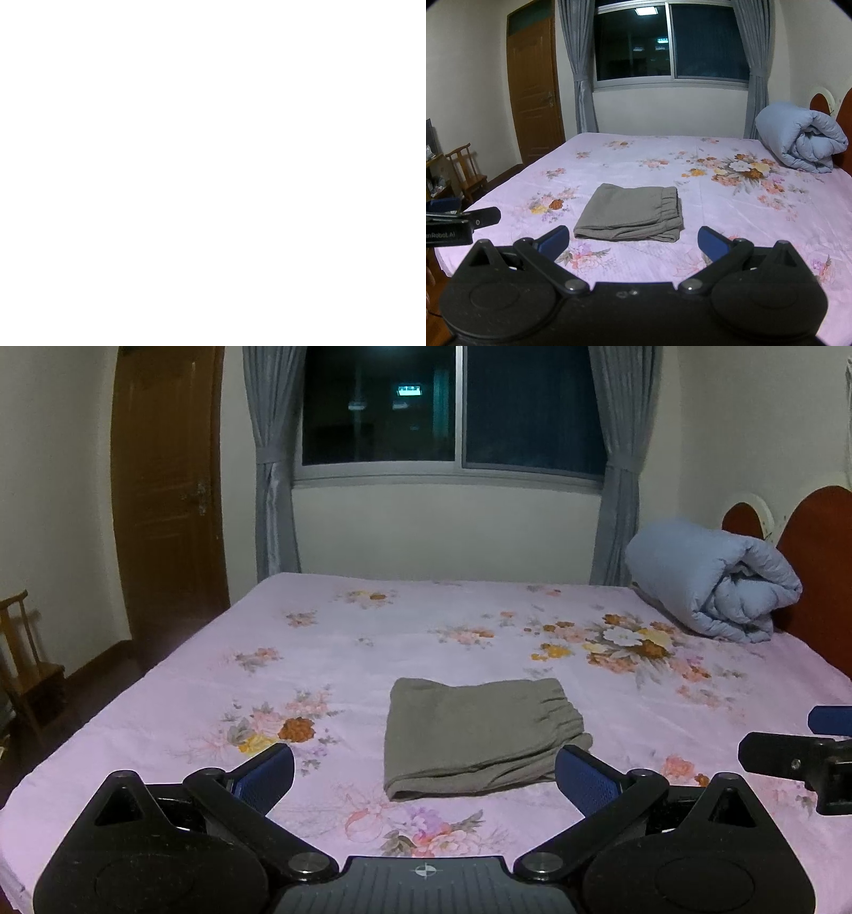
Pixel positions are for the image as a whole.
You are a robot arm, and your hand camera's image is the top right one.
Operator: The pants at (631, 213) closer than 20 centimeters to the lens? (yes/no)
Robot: No.
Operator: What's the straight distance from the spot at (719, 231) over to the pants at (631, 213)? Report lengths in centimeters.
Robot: They're about 25.2 centimeters apart.
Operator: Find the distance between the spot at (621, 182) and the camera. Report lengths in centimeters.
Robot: Depth: 81.3 centimeters.
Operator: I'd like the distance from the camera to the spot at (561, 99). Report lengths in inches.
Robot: I'd say 77.2 inches.
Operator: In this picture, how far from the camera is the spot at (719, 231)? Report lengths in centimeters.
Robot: Roughly 49.7 centimeters.
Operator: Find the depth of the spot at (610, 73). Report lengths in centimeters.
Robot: 181.1 centimeters from the camera.
